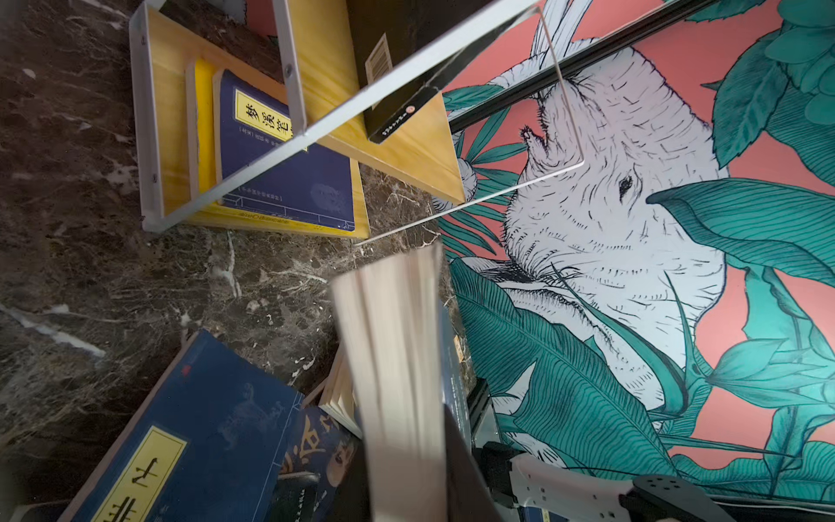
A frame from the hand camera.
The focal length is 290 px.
(1) Turn the image upside down: which of the yellow book at (215, 216) or the dark book at (392, 28) would now appear lower?
Solution: the dark book
(2) From the camera's perspective, should a hand pushing the yellow book at (215, 216) sideways away from the gripper start on its right or left side?
Solution: right
(3) If the dark book at (392, 28) gets picked up only if it is not farther from the camera than the navy book at (302, 191), does the dark book at (392, 28) get picked up?
Solution: yes
(4) Moving the dark book at (392, 28) only sideways to close the gap with the yellow book at (215, 216), does it go left or right?
Solution: left
